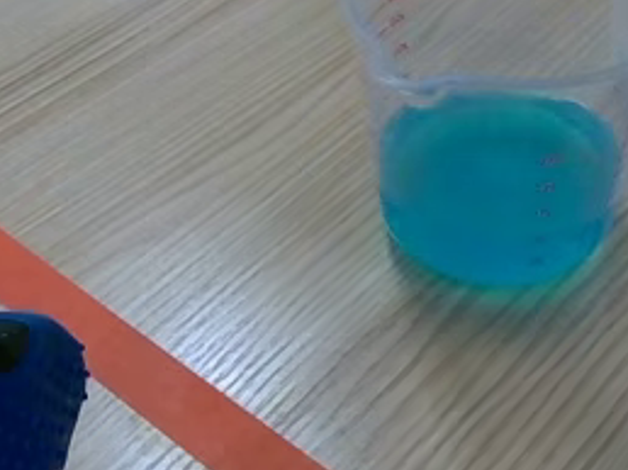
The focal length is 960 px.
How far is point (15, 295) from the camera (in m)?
0.298
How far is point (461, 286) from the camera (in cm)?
29.5
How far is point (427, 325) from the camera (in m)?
0.286
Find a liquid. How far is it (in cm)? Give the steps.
Location: (495, 183)
Edges: (380, 189), (614, 189)
Apparent span = 614 − 380 = 234 px
True span ≈ 6.7 cm
Depth = focal length × true span ÷ apparent span = 960 × 6.7 ÷ 234 = 27.5 cm
